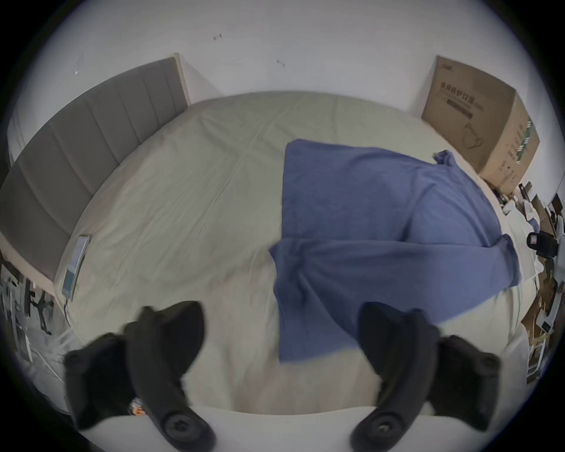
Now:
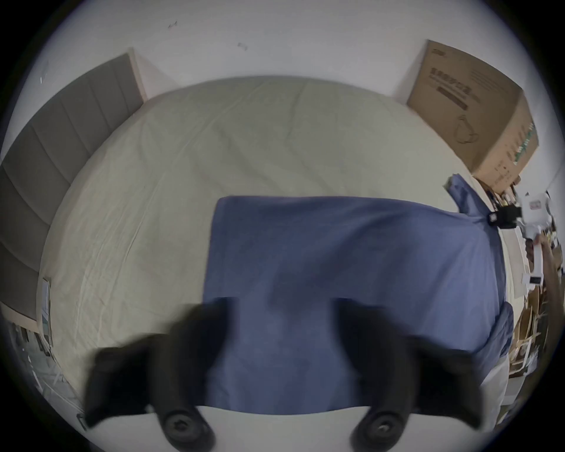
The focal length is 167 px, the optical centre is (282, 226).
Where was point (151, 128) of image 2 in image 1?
[213, 122]
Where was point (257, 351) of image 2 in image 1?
[339, 252]
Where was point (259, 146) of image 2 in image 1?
[317, 139]
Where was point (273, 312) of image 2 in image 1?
[346, 226]
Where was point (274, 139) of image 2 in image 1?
[326, 136]
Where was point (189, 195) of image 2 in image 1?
[272, 163]
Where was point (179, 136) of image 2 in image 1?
[247, 129]
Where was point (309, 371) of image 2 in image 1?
[376, 268]
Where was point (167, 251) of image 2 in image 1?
[261, 193]
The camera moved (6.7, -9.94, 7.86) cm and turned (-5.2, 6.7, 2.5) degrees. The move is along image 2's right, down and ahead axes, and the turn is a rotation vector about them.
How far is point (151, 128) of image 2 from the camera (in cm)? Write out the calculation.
In image 1: (213, 122)
Lens distortion: too large to triangulate
Depth ≈ 31.4 cm
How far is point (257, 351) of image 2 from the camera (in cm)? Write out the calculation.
In image 1: (339, 252)
Lens distortion: too large to triangulate
Depth ≈ 12.0 cm
